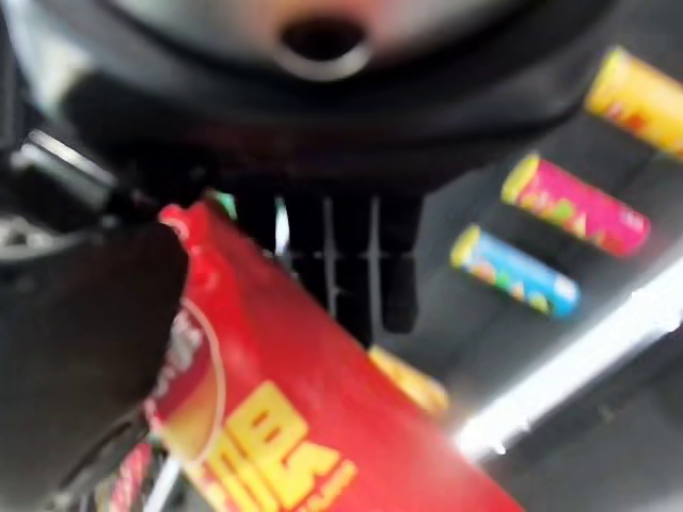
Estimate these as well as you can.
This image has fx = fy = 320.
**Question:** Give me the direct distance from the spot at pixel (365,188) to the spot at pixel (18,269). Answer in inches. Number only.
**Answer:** 2.6

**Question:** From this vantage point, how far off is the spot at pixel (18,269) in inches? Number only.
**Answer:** 1.9

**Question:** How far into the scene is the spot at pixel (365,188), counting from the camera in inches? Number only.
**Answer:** 3.1

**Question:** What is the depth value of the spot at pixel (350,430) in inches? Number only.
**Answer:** 3.3

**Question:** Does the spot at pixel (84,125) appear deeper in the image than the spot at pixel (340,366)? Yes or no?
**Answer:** No

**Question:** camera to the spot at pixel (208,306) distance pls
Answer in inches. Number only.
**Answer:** 3.3

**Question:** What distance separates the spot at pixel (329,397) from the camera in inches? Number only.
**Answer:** 3.3

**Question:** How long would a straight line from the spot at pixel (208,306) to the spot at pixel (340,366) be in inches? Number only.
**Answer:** 1.5

